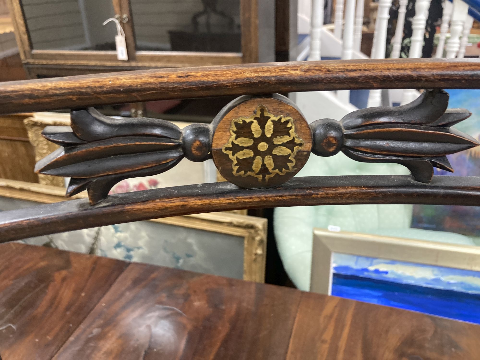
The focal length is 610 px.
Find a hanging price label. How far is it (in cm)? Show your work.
Location: (119, 40)
Edges: (112, 17), (124, 60)
Size in the image = √((124 − 112)² + (60 − 17)²) = 45 px
True size ≈ 8.0 cm
Distance = focal length × true size / size in the image = 610 × 8.0 / 45 = 108.4 cm
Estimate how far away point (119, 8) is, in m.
1.06
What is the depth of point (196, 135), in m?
0.54
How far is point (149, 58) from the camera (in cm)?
109.6
